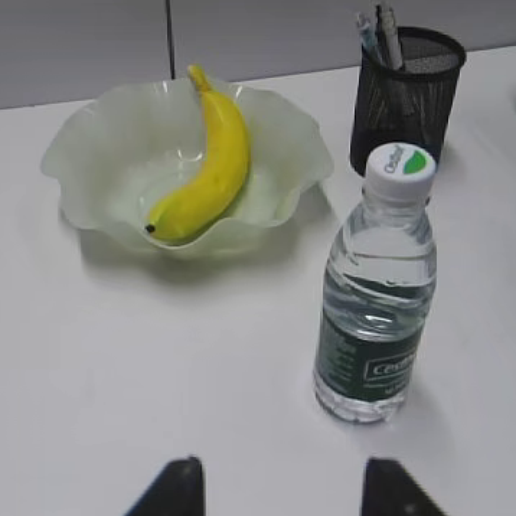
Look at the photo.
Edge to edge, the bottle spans six centimetres.
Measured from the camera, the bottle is thirty-six centimetres away.
